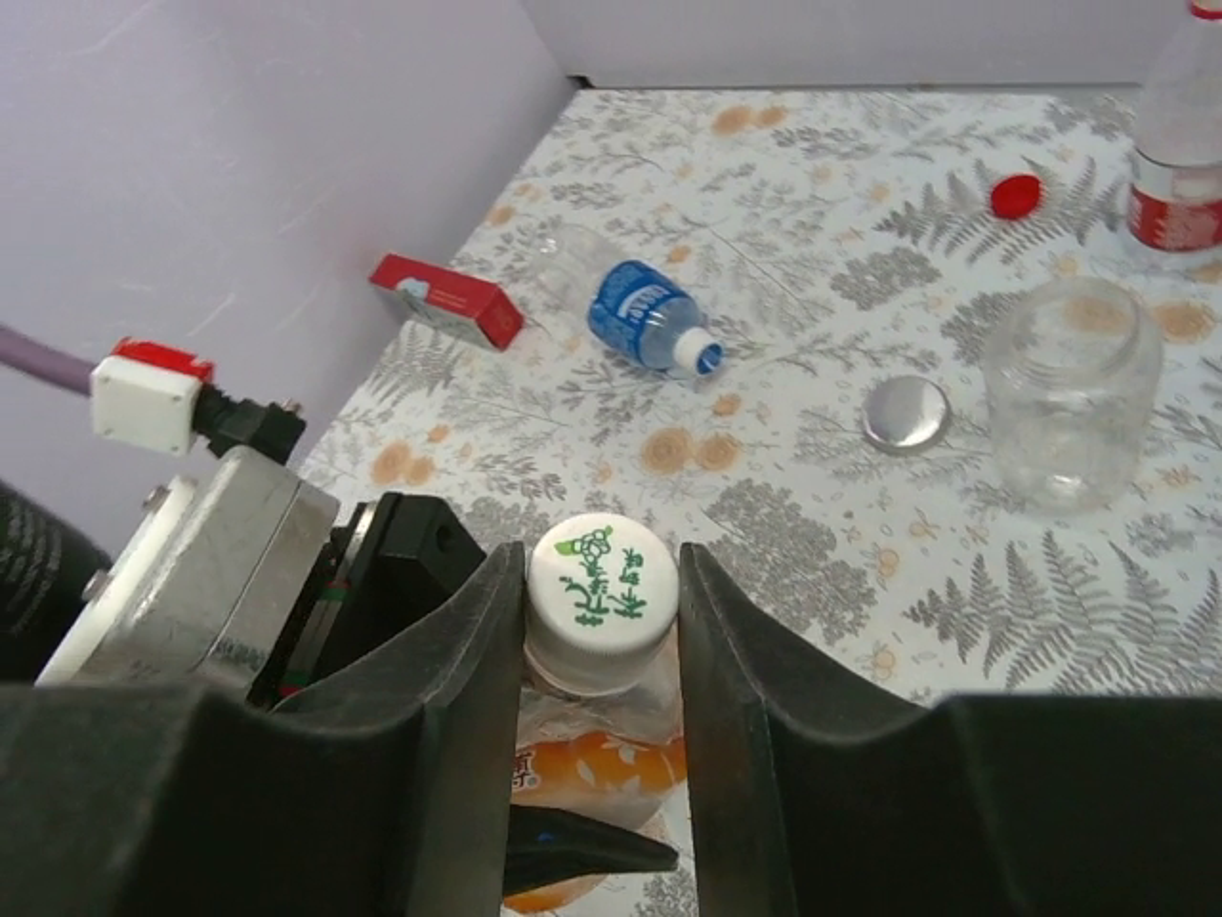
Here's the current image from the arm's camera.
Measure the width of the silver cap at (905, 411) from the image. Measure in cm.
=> 5.1 centimeters
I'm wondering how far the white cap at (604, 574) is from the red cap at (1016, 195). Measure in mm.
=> 511 millimeters
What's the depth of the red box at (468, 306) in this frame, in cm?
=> 66.9 centimeters
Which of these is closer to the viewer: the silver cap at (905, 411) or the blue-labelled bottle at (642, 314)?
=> the silver cap
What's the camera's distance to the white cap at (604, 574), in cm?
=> 12.6 centimeters
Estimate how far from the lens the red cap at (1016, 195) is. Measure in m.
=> 0.505 meters
